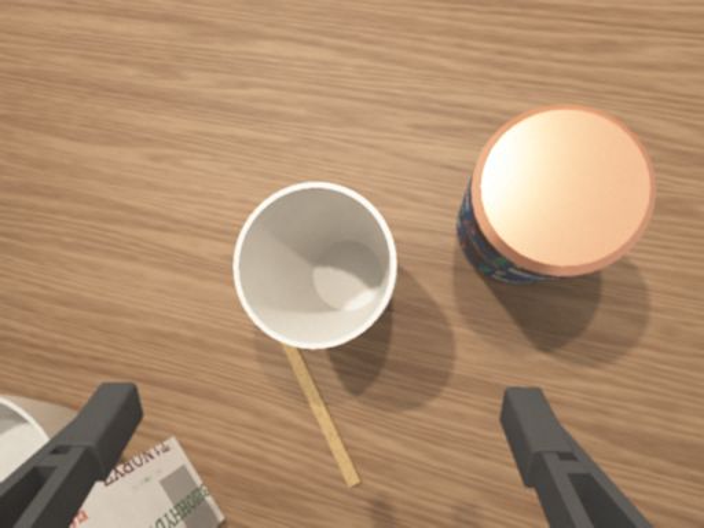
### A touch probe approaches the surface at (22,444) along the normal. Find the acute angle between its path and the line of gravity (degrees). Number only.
0

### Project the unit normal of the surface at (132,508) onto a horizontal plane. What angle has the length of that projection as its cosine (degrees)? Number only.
0

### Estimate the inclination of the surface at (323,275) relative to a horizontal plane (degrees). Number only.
0

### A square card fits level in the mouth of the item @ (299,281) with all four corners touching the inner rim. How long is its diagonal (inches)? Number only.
2.9

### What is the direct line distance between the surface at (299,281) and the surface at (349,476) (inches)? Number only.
5.2

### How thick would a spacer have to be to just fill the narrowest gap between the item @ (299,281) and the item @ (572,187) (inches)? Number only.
1.5

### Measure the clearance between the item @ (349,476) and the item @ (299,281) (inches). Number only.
1.0

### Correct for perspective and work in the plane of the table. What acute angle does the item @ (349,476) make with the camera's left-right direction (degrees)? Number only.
63

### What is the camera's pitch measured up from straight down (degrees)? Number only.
10

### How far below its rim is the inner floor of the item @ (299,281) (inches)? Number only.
3.8

